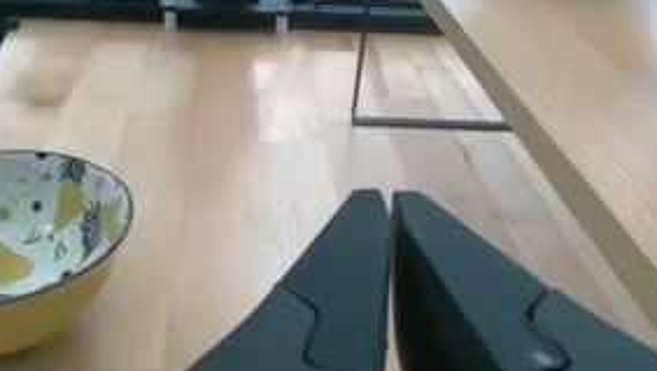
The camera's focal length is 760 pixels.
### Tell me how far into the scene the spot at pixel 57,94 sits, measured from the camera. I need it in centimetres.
56.8 cm

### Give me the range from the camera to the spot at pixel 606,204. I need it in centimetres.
19.2 cm

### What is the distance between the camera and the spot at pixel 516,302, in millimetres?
73 mm

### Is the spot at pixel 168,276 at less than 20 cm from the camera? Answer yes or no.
No

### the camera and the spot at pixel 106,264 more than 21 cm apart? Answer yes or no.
Yes

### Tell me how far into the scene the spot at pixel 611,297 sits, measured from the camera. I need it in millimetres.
410 mm

